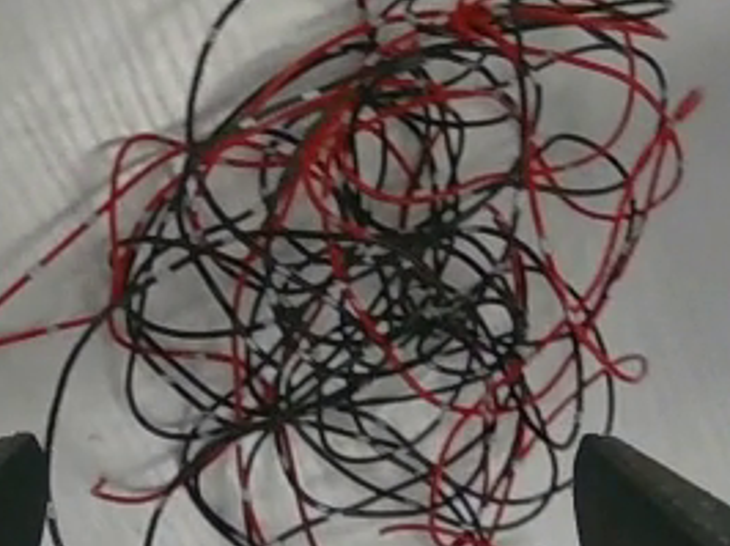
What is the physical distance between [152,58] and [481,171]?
80mm

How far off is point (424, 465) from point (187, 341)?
66 millimetres

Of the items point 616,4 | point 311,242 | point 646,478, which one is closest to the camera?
point 646,478

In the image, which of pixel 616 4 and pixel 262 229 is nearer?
pixel 262 229

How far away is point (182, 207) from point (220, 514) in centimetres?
7.0

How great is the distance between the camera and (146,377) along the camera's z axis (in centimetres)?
23.4

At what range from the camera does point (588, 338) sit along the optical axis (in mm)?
275

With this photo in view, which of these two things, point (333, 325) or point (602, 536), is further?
point (333, 325)

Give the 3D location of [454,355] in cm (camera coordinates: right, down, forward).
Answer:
(1.9, 2.0, 26.0)

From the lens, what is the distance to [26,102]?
8.67 inches

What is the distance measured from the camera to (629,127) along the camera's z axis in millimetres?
273

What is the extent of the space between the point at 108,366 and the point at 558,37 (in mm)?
130

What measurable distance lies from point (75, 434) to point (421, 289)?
3.36 inches

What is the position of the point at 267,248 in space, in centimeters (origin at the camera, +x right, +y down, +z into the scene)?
(-2.3, -0.5, 23.9)

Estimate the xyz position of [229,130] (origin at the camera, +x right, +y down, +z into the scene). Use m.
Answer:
(-0.031, -0.031, 0.235)

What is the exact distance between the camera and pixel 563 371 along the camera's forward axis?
27.3 cm

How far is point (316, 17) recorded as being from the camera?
0.241m

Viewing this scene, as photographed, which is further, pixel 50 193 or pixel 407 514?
pixel 407 514

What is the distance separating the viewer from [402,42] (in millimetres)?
248

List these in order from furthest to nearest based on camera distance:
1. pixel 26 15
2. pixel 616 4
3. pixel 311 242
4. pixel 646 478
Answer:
1. pixel 616 4
2. pixel 311 242
3. pixel 26 15
4. pixel 646 478

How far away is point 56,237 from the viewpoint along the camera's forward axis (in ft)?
0.736

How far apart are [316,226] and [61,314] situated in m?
0.059

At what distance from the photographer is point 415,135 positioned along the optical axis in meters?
0.250
